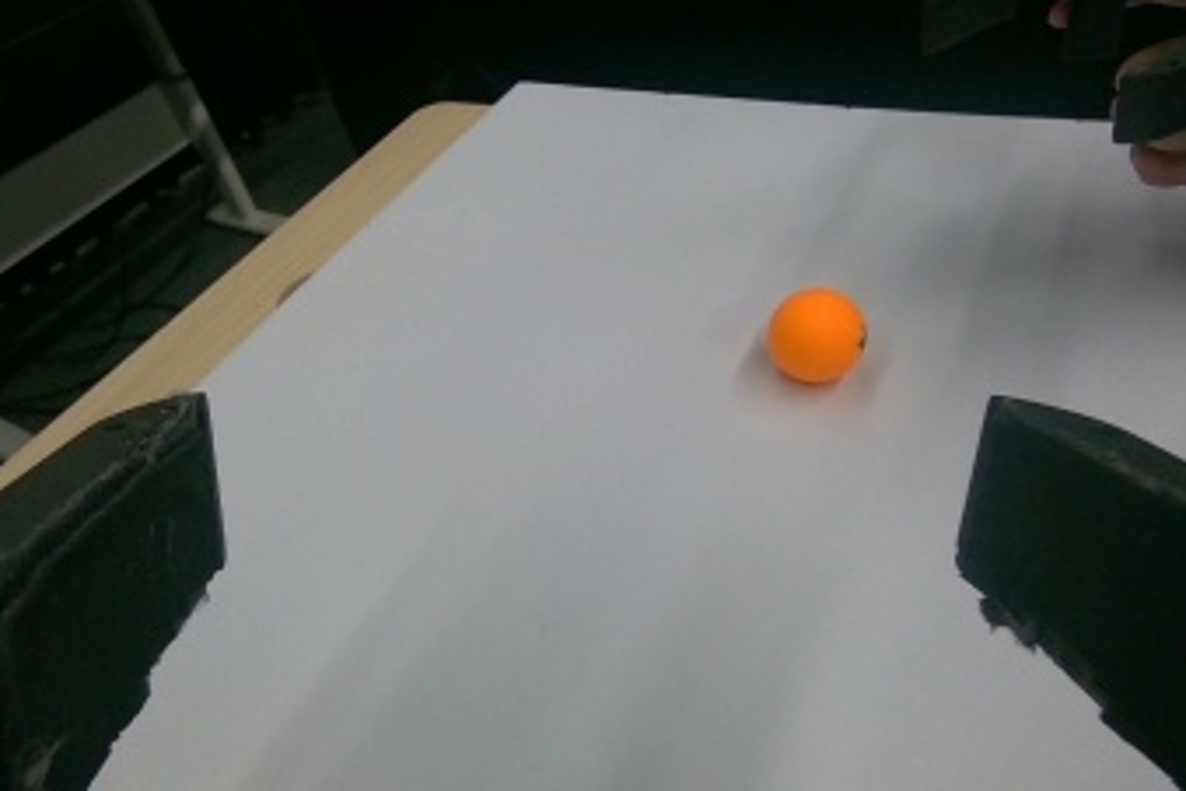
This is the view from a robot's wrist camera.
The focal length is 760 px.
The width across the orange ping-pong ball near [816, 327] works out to 1.5 inches.
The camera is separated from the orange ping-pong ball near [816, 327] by 12.2 inches.
